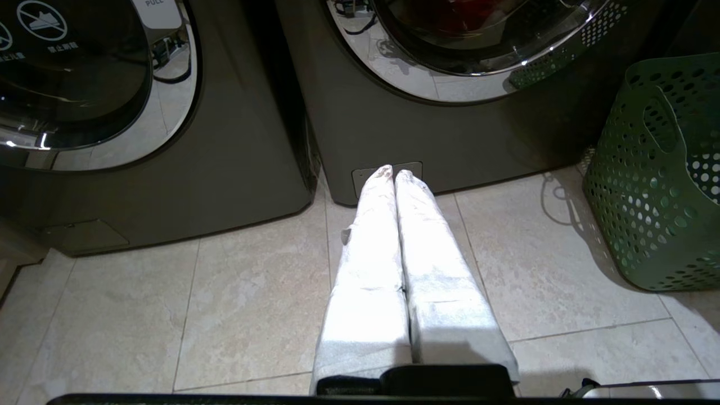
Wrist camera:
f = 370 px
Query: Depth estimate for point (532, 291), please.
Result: 0.764 m or so.
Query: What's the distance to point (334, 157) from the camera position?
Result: 0.811 m from the camera.
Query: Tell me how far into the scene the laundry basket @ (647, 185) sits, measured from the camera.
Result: 0.625 m from the camera.
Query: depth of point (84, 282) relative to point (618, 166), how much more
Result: Point (84, 282) sits 0.219 m further back.
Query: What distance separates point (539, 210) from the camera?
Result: The depth is 0.880 m.
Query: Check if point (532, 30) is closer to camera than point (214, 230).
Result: Yep.
